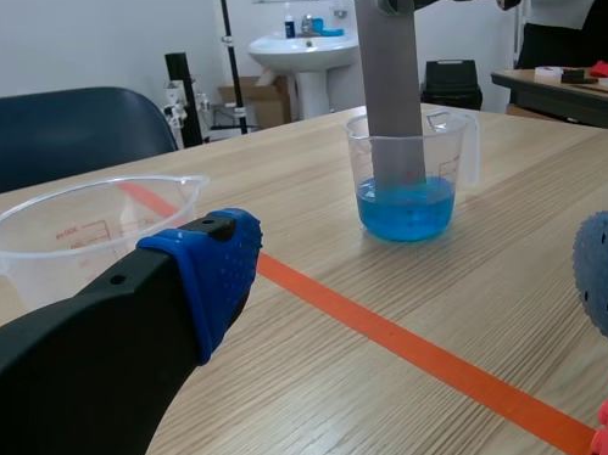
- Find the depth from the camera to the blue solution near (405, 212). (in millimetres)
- The z-distance from the camera to the blue solution near (405, 212) is 359mm.
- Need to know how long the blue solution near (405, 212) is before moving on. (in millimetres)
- The true length of the blue solution near (405, 212), not its pixel size, is 73mm.
